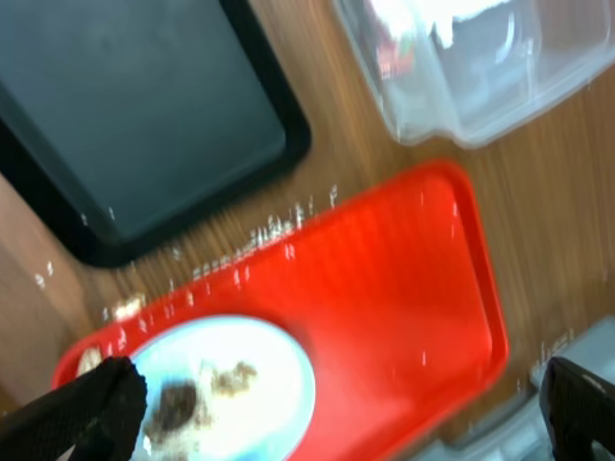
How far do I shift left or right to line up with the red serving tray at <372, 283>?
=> 3.0cm right to line up with the red serving tray at <372, 283>.
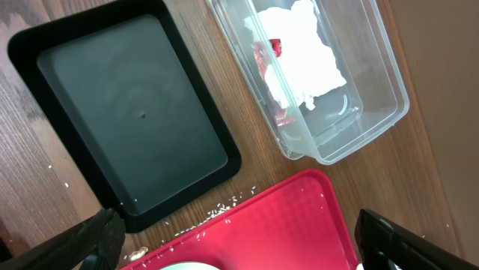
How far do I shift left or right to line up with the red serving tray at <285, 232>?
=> 7.9cm right to line up with the red serving tray at <285, 232>.
